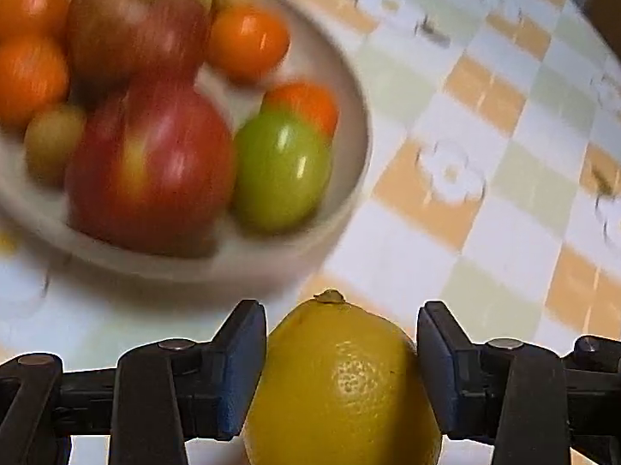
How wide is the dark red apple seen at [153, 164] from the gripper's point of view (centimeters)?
5.8 cm
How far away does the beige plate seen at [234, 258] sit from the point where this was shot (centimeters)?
24.4 cm
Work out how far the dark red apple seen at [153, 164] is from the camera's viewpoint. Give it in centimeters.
20.6 cm
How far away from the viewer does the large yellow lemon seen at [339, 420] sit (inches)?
5.7 in
